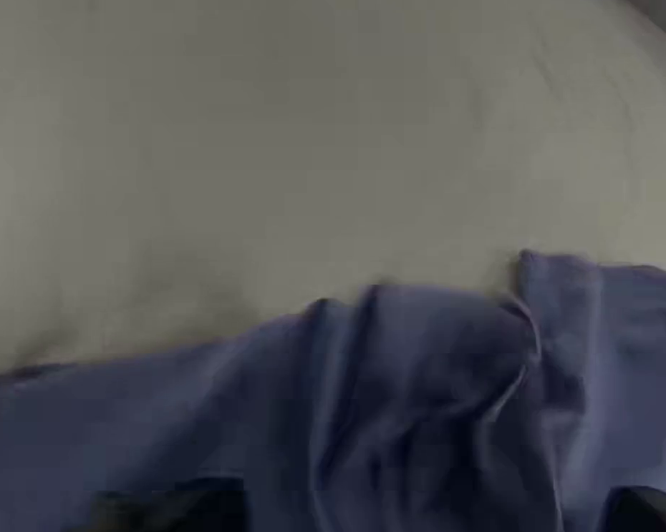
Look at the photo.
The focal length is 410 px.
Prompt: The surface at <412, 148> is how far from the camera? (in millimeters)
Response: 213 mm or so.

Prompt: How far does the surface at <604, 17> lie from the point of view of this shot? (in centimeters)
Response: Around 55.7 cm.

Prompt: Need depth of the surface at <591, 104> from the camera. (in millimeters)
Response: Roughly 325 mm from the viewpoint.

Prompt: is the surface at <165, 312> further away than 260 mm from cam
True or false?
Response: False.

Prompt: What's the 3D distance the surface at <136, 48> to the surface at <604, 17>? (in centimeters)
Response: I get 78.4 cm.

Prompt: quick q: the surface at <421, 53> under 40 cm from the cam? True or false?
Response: True.

